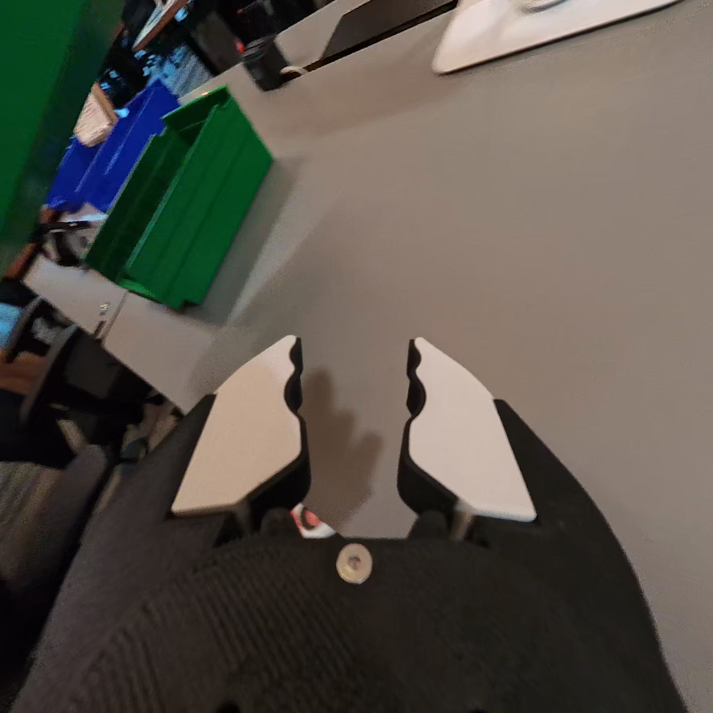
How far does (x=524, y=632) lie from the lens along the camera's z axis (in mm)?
43

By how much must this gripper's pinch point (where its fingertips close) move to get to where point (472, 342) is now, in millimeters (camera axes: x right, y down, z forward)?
(88, -3, 78)

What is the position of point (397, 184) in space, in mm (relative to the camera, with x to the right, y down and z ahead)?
(44, -183, 319)

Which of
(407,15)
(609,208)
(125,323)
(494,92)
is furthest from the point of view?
(125,323)

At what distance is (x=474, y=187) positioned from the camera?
0.880 ft

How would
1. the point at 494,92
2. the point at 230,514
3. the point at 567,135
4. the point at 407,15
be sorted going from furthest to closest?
the point at 407,15, the point at 494,92, the point at 567,135, the point at 230,514

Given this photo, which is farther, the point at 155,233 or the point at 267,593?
the point at 155,233

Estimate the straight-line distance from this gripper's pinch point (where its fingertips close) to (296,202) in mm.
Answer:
338

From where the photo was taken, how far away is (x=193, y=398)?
14.99 inches

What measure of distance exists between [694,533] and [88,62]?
0.471 metres

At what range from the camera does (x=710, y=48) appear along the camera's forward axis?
0.674 feet

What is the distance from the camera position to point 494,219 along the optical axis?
0.248 metres

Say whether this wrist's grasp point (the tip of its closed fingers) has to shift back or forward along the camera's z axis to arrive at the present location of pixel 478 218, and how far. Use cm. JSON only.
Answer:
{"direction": "forward", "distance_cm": 11.1}

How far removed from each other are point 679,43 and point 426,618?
389 millimetres

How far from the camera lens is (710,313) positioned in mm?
163

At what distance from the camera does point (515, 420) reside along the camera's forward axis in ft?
0.281

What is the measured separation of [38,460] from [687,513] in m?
1.254

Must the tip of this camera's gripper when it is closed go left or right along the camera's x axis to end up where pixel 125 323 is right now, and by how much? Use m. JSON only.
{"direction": "left", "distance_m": 0.438}

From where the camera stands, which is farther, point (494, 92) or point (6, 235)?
point (494, 92)

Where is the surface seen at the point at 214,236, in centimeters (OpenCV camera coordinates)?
(-20.5, -17.4, 43.2)

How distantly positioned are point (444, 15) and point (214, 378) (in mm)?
535

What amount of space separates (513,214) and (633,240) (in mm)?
81

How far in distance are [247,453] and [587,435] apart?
190mm

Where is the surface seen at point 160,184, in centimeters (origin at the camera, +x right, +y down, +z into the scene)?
(-34.5, -30.3, 52.8)

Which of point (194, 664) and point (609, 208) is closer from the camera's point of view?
point (194, 664)

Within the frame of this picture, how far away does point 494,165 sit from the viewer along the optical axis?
0.265 metres

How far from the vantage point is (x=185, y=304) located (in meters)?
0.472
